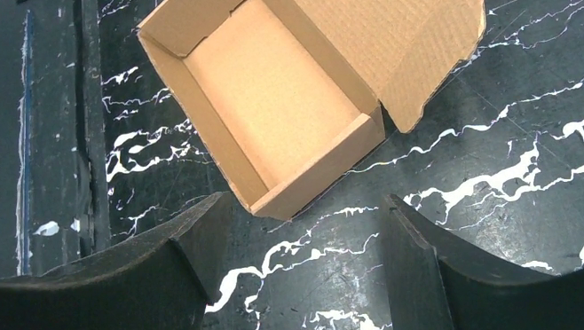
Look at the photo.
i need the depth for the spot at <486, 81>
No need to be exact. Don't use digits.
two hundred forty-one millimetres
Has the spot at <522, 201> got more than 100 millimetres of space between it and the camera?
yes
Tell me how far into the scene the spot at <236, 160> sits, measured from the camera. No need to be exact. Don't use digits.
two hundred seventy-eight millimetres
